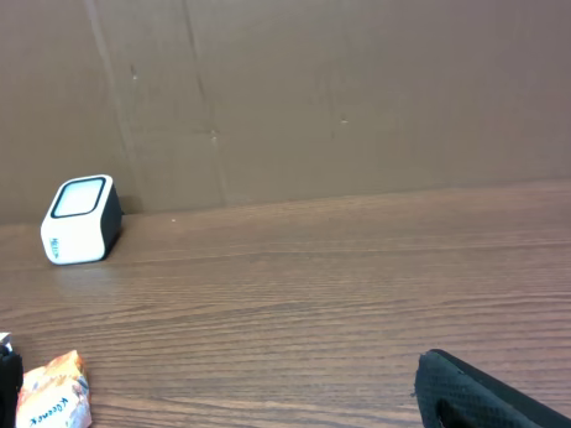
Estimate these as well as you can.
The lateral offset of the packet at (52, 410) from the gripper fingertips is 13.0 cm left.
Depth-wise, along the approach, the packet at (52, 410) lies in front of the fingers by 13.8 cm.
In end-effector coordinates, the vertical delta from the gripper's pointing axis to the packet at (52, 410) is 17.9 cm down.
